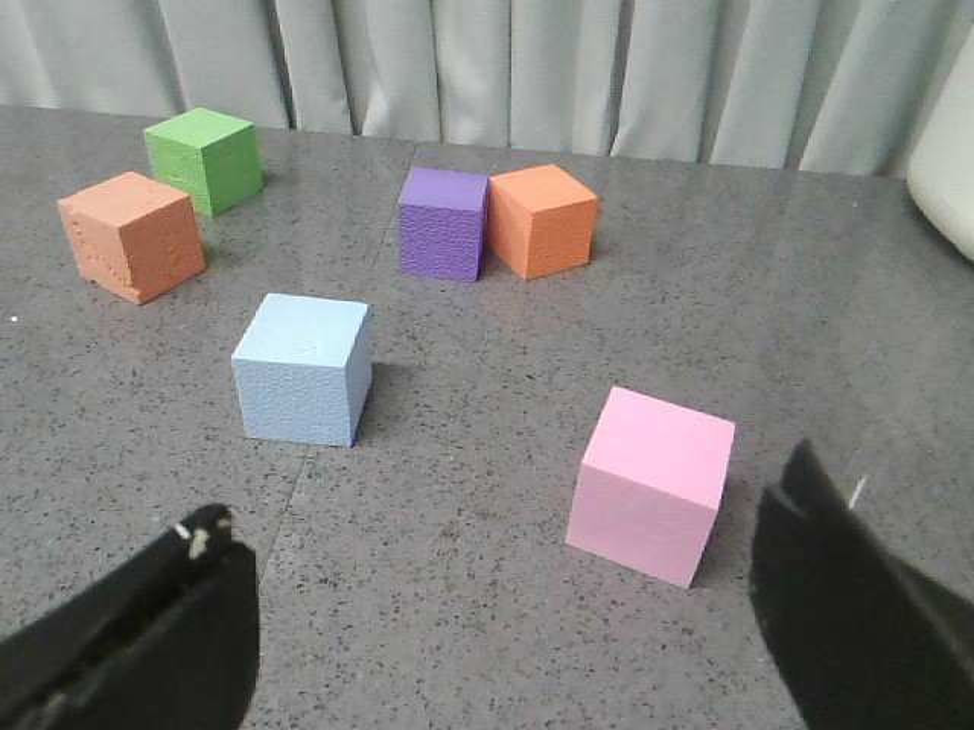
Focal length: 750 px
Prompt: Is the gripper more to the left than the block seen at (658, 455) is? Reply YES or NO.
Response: YES

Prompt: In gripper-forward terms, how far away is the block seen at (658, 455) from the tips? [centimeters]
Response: 20.9

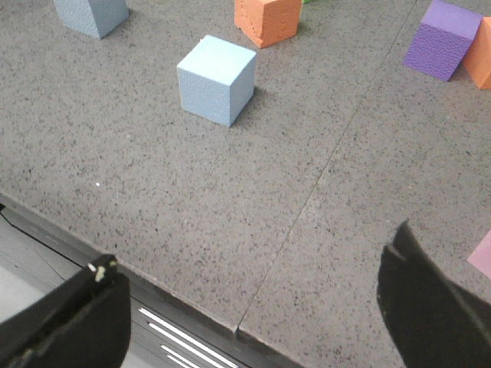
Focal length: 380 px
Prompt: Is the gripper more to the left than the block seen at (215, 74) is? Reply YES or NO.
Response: NO

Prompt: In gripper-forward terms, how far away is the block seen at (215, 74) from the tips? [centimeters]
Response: 27.7

